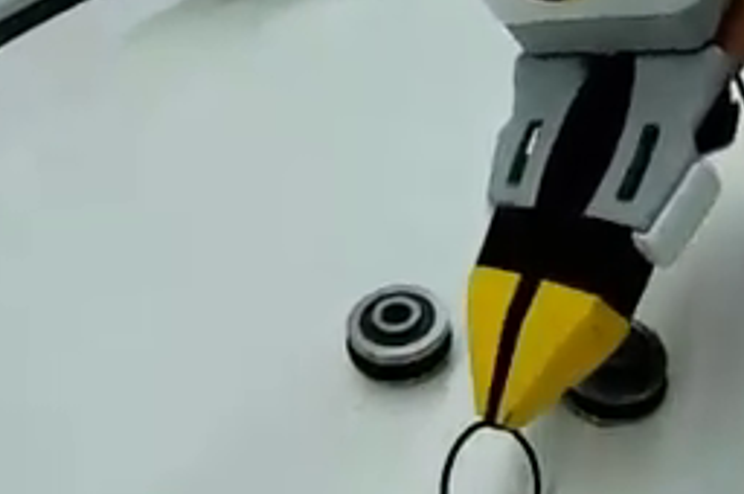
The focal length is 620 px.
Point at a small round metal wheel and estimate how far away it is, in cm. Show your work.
Position in the image: (399, 335)
Edges: (399, 286), (399, 382)
Span in the image = 382 - 286 = 96 px
Physical span ≈ 4.0 cm
Distance = focal length * physical span / span in the image = 620 * 4.0 / 96 = 25.8 cm
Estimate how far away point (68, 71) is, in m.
0.64
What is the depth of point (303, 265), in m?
0.31
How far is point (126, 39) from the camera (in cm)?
69.8
